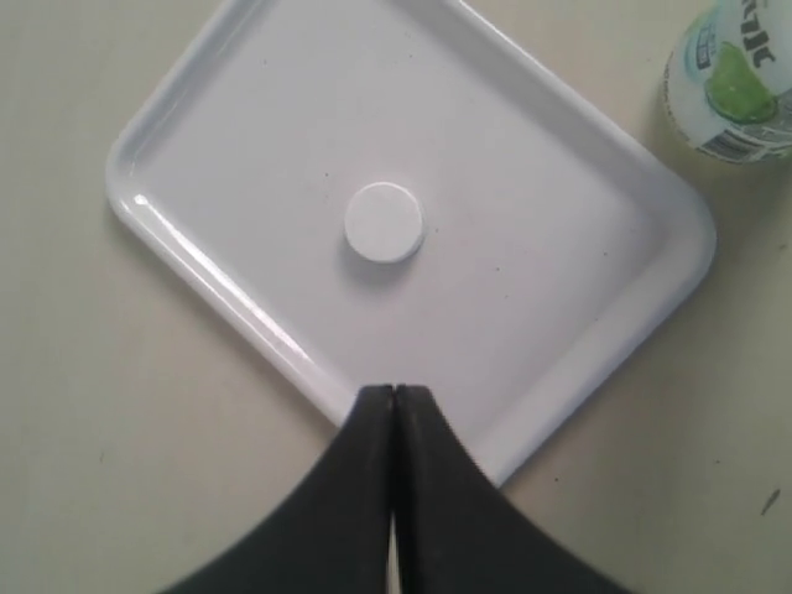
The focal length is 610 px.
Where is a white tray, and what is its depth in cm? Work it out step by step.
Pixel: (557, 248)
Edge pixels: (196, 39), (601, 380)
Apparent size = √((601 − 196)² + (380 − 39)²) = 529 px
Physical size ≈ 26.7 cm
Depth = focal length × physical size / apparent size = 610 × 26.7 / 529 = 30.8 cm
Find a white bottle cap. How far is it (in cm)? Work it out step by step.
Pixel: (385, 222)
Edge pixels: (384, 182), (384, 262)
Apparent size = 262 − 182 = 80 px
Physical size ≈ 4.0 cm
Depth = focal length × physical size / apparent size = 610 × 4.0 / 80 = 30.5 cm
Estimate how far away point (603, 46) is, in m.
0.291
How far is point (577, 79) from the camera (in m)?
0.293
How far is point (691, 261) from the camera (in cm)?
28.1
